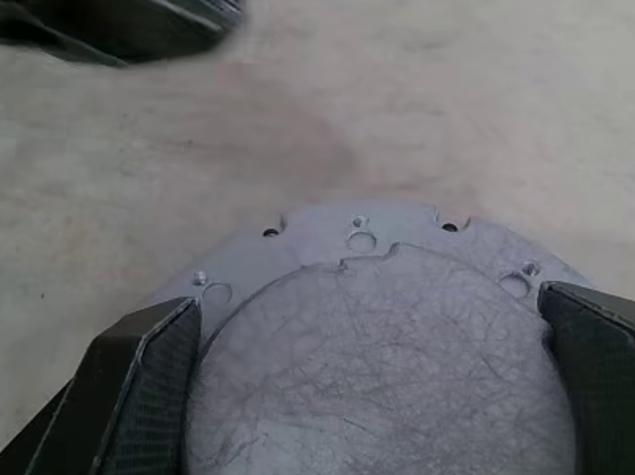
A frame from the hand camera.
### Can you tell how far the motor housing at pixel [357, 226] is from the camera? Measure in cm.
I'd say 10.7 centimetres.

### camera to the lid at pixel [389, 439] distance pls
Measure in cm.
The depth is 8.2 centimetres.

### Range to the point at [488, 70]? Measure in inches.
The depth is 6.6 inches.

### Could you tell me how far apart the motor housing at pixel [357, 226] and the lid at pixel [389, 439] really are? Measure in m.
0.038 metres

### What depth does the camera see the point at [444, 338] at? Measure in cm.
Roughly 9.1 centimetres.

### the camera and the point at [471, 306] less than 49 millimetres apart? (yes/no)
No

